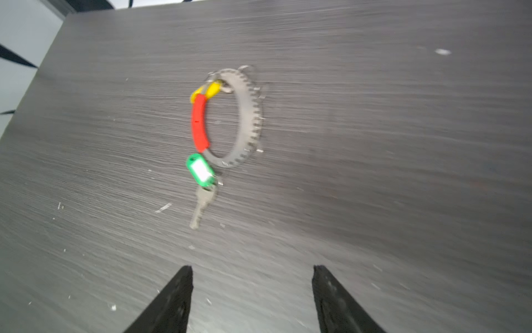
On which side of the yellow tag @ x=213, y=87, right or left as the camera sees it, should a brace go so it doesn't tip when the gripper pushes it sideways? left
Counting everything to the gripper's left as seen by the camera, is the green tag @ x=200, y=171 one of the things counted? yes
